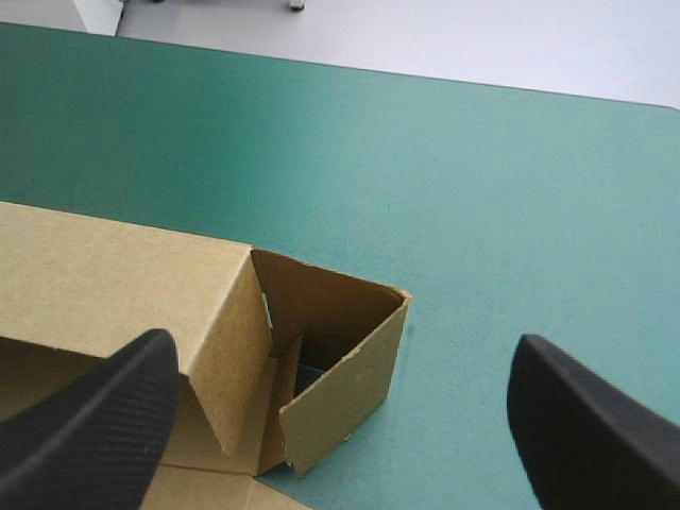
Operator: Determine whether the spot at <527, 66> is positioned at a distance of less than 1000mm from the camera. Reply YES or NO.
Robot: YES
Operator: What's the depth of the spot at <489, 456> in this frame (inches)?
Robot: 17.2in
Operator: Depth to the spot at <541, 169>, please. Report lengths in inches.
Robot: 23.8in
